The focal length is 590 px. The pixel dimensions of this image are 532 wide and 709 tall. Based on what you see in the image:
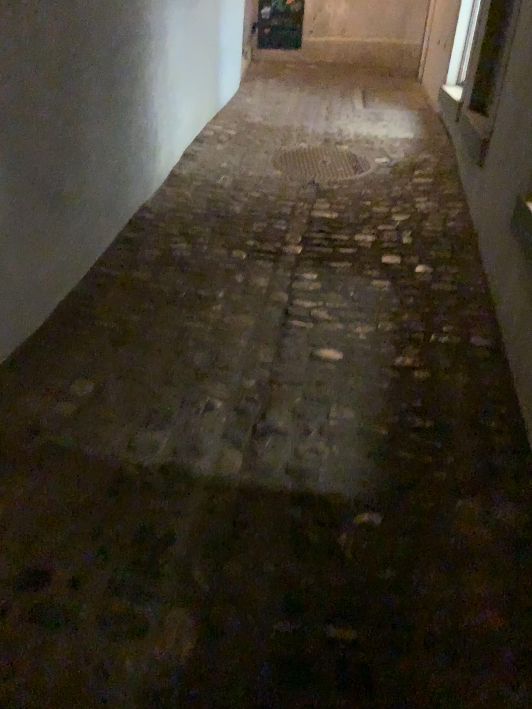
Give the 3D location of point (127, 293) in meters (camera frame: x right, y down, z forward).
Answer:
(-0.55, -0.21, 2.36)

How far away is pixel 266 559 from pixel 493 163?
84.7 inches

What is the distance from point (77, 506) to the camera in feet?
4.80

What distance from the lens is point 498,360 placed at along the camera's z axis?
2.02 meters

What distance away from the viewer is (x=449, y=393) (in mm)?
1868

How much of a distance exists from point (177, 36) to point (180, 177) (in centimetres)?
93

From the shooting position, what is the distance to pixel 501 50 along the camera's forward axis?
9.20 feet

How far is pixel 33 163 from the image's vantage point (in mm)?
1947

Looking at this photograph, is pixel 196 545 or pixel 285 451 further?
pixel 285 451

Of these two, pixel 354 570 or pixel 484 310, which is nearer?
pixel 354 570

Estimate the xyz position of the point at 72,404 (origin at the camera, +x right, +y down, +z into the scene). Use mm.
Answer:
(-585, 175, 1777)

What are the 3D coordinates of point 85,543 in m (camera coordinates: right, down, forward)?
(-0.42, 0.46, 1.38)

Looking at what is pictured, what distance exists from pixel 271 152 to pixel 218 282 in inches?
83.1

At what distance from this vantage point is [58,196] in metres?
2.14

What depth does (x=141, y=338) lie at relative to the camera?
2104mm

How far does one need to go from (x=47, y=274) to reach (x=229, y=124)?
3.21 m

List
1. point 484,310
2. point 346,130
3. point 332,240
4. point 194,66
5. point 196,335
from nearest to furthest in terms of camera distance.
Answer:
point 196,335 < point 484,310 < point 332,240 < point 194,66 < point 346,130

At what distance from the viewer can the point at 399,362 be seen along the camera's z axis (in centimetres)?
203

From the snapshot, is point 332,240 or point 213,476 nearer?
point 213,476

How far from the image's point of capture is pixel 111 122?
2604 millimetres

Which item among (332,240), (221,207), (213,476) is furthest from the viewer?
(221,207)

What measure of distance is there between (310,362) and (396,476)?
0.56m

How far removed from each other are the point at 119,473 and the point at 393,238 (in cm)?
195
